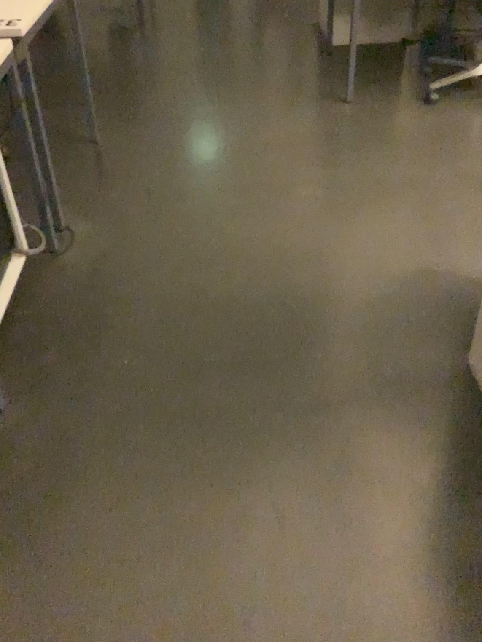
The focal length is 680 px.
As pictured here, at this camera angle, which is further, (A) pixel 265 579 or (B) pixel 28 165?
(B) pixel 28 165

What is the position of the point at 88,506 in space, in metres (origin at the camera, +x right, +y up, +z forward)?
(-0.35, -0.42, 1.58)

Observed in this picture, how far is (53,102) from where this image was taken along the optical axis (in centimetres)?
351

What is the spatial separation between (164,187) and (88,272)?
2.05 ft

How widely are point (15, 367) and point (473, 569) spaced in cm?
128

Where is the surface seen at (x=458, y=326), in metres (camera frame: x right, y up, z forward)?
(0.65, -0.02, 2.03)

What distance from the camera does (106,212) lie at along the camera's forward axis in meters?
2.60

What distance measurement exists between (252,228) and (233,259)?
214 mm

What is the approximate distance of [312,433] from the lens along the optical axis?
1.73 m

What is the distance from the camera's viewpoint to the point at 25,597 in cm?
141

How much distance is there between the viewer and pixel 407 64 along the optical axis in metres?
3.73

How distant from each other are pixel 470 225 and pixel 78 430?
1.55m

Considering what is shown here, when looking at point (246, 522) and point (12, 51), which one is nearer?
point (246, 522)

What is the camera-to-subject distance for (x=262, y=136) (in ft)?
10.1

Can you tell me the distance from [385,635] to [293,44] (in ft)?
11.6

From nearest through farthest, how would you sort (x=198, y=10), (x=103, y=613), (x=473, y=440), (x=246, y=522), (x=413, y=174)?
1. (x=103, y=613)
2. (x=246, y=522)
3. (x=473, y=440)
4. (x=413, y=174)
5. (x=198, y=10)

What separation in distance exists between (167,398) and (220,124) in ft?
5.86

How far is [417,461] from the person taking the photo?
1.65 metres

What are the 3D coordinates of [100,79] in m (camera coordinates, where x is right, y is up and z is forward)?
(-0.78, 1.34, 3.69)

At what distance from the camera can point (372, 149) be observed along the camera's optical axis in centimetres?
295

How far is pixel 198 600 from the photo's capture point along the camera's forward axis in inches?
55.0

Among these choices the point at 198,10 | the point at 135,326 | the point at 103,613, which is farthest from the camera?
the point at 198,10
